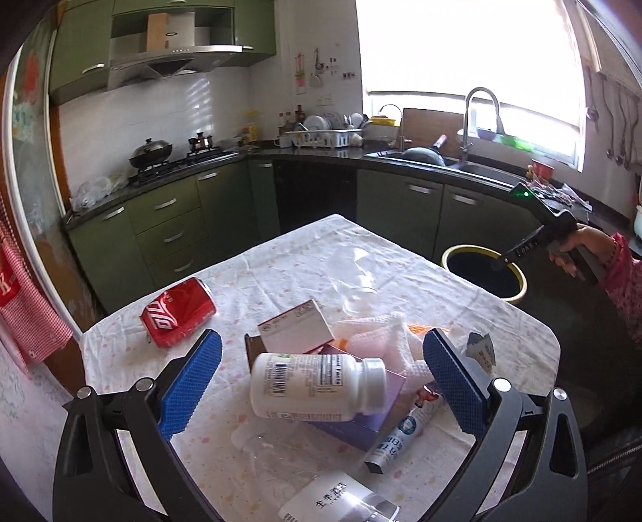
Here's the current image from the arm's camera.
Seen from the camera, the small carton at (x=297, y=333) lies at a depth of 18.9 cm.
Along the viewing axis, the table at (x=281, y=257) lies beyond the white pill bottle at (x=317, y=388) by 34.3 cm.
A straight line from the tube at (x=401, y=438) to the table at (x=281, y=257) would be 38.0 cm long.
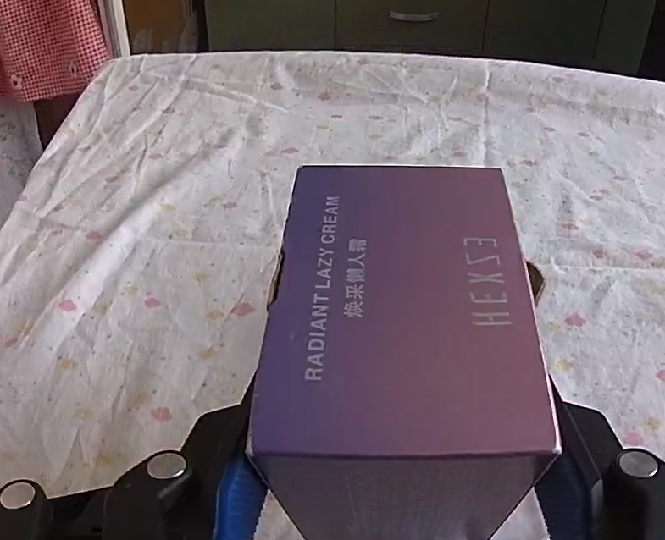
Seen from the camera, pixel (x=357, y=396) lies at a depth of 8.9 cm.
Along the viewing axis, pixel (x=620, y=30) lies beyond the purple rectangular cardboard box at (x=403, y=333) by 119.5 cm.
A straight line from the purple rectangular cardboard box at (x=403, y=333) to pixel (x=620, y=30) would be 164.6 cm long.
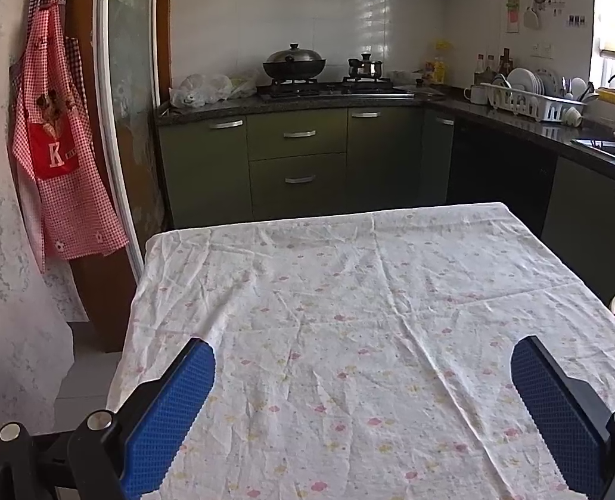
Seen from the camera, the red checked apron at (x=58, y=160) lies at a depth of 85.8 cm.
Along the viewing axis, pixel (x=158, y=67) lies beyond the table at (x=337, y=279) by 115.4 cm.
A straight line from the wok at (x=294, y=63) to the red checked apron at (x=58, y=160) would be 116.9 cm long.
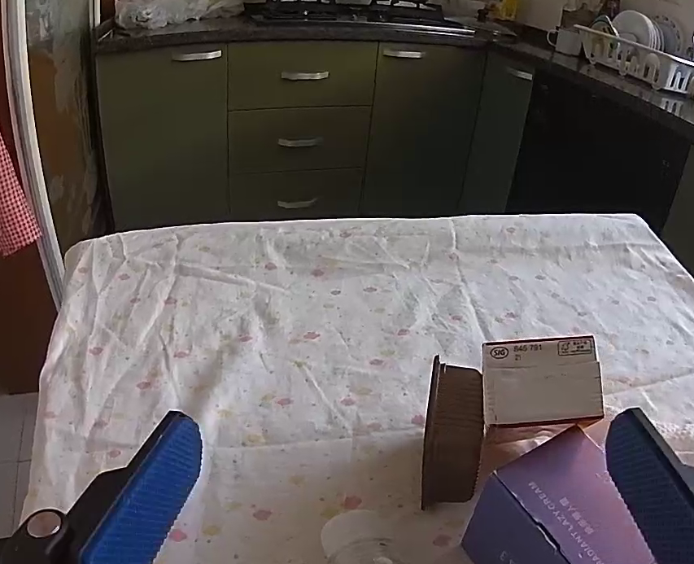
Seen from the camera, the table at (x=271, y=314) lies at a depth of 39.4 cm.
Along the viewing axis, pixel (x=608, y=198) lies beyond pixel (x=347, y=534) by 92.0 cm.
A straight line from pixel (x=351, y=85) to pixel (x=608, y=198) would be 85.8 cm long.
